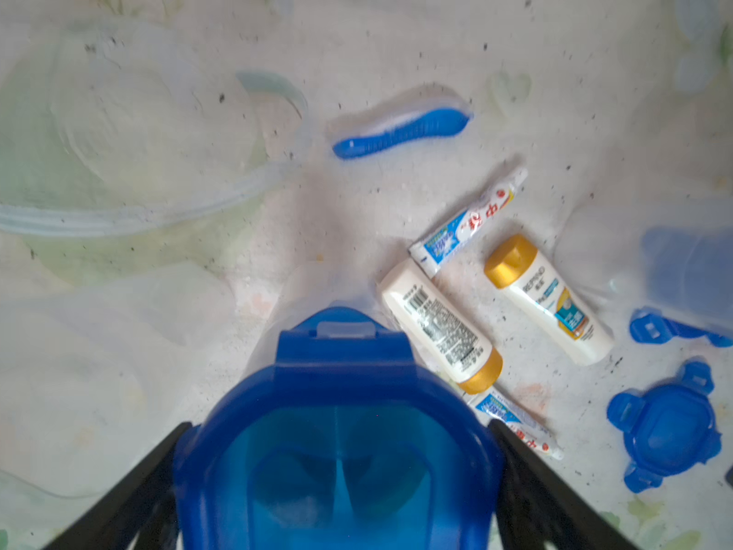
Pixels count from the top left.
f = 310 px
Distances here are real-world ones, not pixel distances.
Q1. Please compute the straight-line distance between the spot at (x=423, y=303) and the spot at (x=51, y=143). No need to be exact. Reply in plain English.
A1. I'd say 30 centimeters.

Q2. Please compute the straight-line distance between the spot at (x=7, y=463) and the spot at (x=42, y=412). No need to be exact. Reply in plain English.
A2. I'd say 5 centimeters.

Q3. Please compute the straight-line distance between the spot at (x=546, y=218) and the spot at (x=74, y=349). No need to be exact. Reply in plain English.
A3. I'd say 40 centimeters.

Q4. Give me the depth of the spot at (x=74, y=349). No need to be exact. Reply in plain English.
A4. The spot at (x=74, y=349) sits about 23 centimeters away.

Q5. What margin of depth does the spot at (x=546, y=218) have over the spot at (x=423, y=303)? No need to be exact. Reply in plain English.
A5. 4 centimeters, approximately.

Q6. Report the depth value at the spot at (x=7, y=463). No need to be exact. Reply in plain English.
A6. 23 centimeters from the camera.

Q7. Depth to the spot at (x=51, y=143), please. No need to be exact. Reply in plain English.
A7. It's about 21 centimeters away.

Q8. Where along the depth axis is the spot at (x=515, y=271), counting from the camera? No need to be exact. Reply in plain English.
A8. It's roughly 25 centimeters from the lens.

